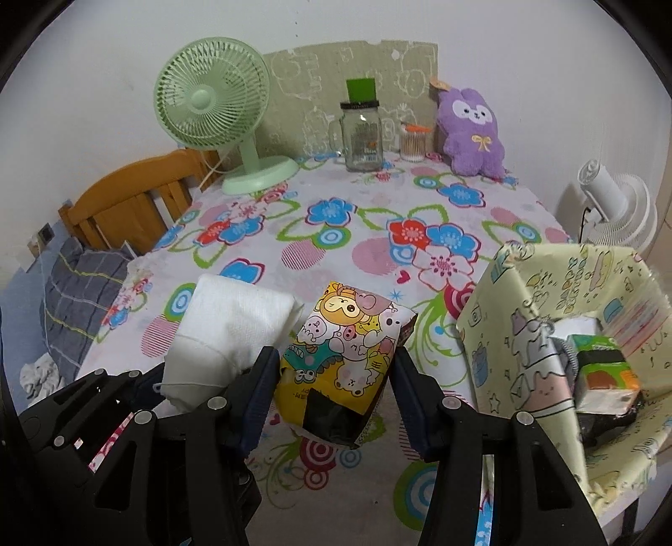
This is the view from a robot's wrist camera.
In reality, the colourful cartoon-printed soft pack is 4.7cm wide.
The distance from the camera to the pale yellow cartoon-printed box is 11.9cm.
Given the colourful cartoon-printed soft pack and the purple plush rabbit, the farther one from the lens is the purple plush rabbit.
